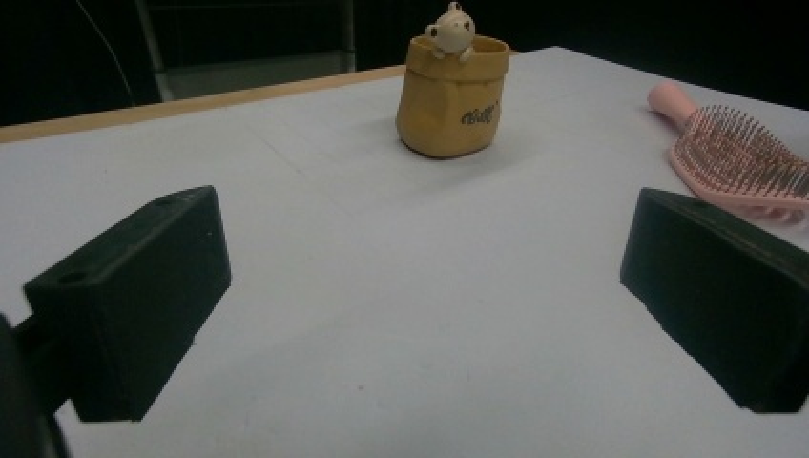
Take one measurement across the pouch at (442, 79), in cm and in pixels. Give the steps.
Actual size ≈ 7.5 cm
Opposite edges: (405, 73), (503, 90)
Apparent size = √((503 - 405)² + (90 - 73)²) = 99 px
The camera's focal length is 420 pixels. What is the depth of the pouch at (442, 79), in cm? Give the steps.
Depth = focal length × actual size / apparent size = 420 × 7.5 / 99 = 31.8 cm
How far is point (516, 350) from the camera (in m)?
0.178
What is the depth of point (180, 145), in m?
0.319
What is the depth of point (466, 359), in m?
0.173
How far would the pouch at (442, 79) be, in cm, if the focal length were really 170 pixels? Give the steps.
Depth = focal length × actual size / apparent size = 170 × 7.5 / 99 = 12.9 cm
